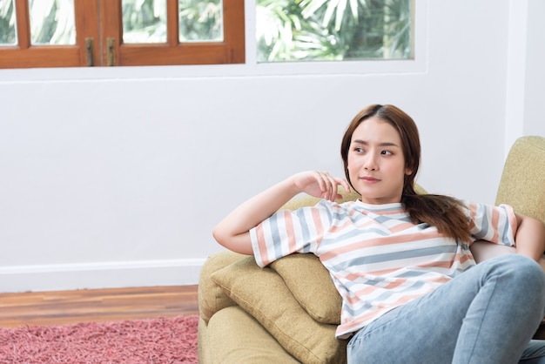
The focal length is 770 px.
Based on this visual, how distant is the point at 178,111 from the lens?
3.38 m

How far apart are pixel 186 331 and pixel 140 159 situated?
0.90 metres

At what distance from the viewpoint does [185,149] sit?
341 centimetres

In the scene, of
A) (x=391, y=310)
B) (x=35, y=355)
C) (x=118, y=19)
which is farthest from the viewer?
(x=118, y=19)

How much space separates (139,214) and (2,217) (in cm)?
60

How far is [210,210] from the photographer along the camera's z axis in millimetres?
3469

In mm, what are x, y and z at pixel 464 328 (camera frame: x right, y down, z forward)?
(353, 270, 1411)

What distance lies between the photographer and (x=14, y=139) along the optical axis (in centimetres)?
335

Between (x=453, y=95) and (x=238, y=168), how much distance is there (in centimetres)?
103

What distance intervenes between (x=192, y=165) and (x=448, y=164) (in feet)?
3.83

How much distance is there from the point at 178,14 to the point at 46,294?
1372 millimetres

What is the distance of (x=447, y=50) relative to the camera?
3.46m

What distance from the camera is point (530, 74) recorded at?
3.32 meters

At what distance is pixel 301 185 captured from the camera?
188 centimetres

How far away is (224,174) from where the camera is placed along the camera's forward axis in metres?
3.44

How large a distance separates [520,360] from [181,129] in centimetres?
212

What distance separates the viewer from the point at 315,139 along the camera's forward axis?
344 cm

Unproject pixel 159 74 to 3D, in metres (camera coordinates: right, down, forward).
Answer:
(-0.50, -0.47, 3.38)

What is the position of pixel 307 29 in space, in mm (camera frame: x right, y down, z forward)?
(164, -709, 3557)

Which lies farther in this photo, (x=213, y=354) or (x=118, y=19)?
(x=118, y=19)

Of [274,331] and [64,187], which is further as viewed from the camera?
[64,187]

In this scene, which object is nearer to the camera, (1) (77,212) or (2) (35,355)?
(2) (35,355)

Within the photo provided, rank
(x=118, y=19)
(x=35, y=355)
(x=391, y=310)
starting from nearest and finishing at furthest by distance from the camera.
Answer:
1. (x=391, y=310)
2. (x=35, y=355)
3. (x=118, y=19)
